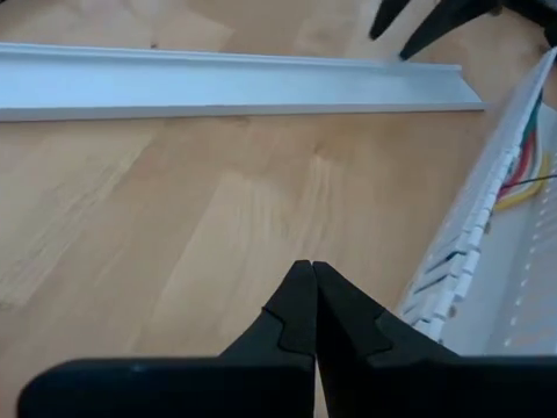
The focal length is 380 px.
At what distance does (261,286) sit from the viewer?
173 millimetres

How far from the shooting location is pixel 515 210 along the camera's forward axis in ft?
0.856

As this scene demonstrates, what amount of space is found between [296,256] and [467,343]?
0.097m

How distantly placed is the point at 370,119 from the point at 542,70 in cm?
16.3

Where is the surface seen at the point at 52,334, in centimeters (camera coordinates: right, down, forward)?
(-8.4, 4.7, 13.8)

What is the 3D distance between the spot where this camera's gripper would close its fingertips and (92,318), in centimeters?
9.4

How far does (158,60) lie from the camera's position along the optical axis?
0.239m

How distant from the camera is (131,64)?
0.231m

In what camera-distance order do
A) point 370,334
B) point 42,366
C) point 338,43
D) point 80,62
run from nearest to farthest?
point 370,334 < point 42,366 < point 80,62 < point 338,43

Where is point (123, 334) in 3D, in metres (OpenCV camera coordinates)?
(-0.060, 0.049, 0.145)

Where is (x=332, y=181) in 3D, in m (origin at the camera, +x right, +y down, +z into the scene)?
(0.032, -0.016, 0.226)

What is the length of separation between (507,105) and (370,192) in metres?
0.224

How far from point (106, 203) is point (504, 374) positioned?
0.174m

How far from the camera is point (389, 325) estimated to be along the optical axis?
67 millimetres

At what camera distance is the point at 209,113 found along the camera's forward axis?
22.8 centimetres

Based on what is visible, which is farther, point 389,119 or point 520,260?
point 389,119

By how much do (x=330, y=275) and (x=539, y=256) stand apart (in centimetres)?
17.8

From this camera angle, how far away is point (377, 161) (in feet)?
0.817

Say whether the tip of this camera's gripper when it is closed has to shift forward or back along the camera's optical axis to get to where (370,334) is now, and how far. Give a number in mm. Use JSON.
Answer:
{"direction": "back", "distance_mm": 45}

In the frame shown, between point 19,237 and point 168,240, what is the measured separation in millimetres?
60

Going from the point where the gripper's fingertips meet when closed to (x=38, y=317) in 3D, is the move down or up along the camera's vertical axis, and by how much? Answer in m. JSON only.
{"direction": "down", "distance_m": 0.021}

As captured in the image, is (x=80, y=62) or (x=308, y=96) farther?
(x=308, y=96)

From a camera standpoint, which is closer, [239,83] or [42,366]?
[42,366]

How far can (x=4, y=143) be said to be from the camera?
17.8 cm

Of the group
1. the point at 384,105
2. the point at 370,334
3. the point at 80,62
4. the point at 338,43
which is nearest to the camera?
the point at 370,334

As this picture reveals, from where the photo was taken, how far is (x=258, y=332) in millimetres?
65

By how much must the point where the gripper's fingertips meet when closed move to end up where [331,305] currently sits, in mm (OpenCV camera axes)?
(0, 0, -32)
